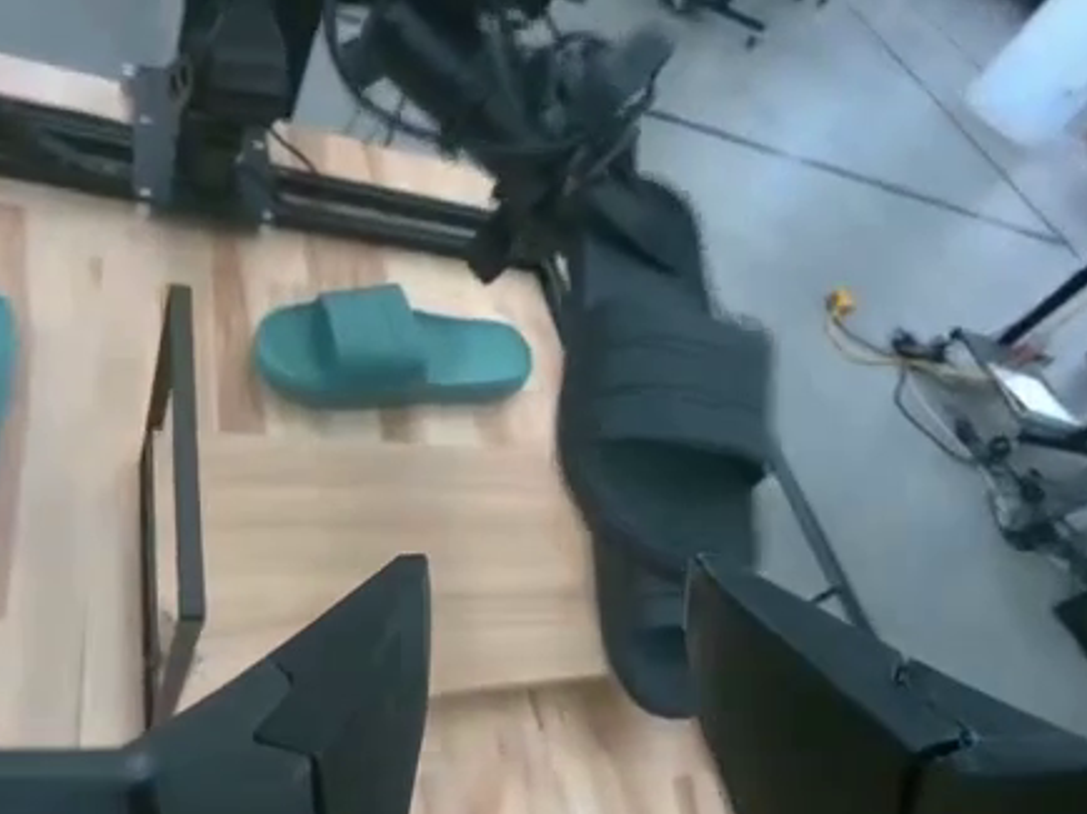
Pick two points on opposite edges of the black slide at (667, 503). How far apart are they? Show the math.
Actual size: about 8.5 cm
Edges: (569, 489), (750, 515)
Apparent size = sqrt((750 - 569)^2 + (515 - 489)^2) = 183 px
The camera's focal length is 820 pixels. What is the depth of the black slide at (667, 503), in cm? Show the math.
Depth = focal length * actual size / apparent size = 820 * 8.5 / 183 = 38.1 cm
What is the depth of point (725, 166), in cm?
351.9
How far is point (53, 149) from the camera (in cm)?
68.5
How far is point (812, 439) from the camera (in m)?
2.54
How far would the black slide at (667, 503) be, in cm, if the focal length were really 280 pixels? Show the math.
Depth = focal length * actual size / apparent size = 280 * 8.5 / 183 = 13.0 cm
